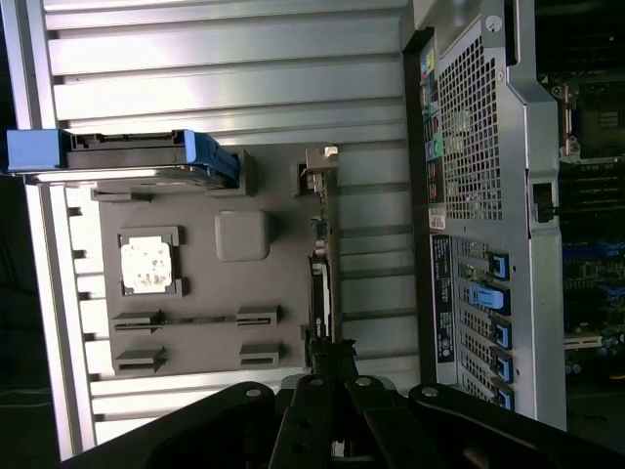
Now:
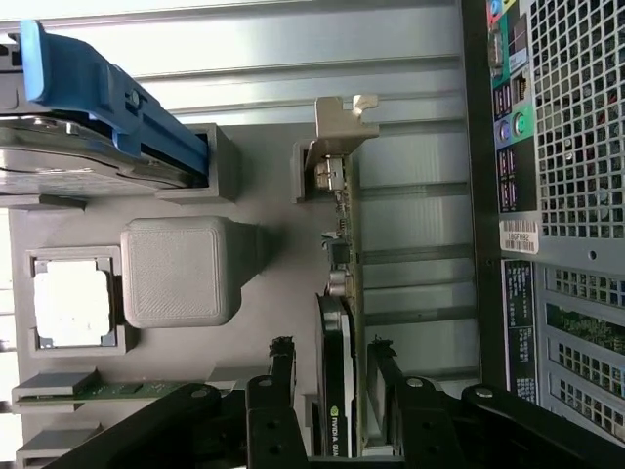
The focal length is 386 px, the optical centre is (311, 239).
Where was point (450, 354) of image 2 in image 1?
[399, 298]
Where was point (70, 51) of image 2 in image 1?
[201, 139]
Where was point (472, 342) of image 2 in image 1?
[413, 290]
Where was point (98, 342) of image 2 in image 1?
[163, 290]
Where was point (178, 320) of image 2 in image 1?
[243, 256]
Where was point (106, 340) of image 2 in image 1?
[169, 289]
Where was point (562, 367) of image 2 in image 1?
[465, 303]
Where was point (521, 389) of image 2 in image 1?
[443, 319]
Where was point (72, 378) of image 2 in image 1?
[147, 314]
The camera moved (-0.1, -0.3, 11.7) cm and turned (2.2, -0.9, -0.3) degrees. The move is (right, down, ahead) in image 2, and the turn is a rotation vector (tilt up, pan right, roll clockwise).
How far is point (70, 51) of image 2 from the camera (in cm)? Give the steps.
Match in image 1: (201, 139)
Lens distortion: small
Corrected for the turn = (201, 139) rotated by (-2.2, 0.9, 0.3) degrees = (209, 155)
Shift in x = 209 - 70 = 139 px
Pixels from centre = 209 - 311 = -102 px
Depth = (focal length * move right - pixels from centre * move ahead) / shift = (386 * (-0.1) - (-102) * 11.7) / 139 = (-38.6 - (-1193.4)) / 139 = 1154.8 / 139 = 8.3 cm
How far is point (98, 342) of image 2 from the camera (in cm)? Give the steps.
Match in image 1: (163, 290)
Lens distortion: small
Corrected for the turn = (163, 290) rotated by (-2.2, 0.9, 0.3) degrees = (169, 304)
Shift in x = 169 - 98 = 71 px
Pixels from centre = 169 - 311 = -142 px
Depth = (focal length * move right - pixels from centre * move ahead) / shift = (386 * (-0.1) - (-142) * 11.7) / 71 = (-38.6 - (-1661.4)) / 71 = 1622.8 / 71 = 22.9 cm
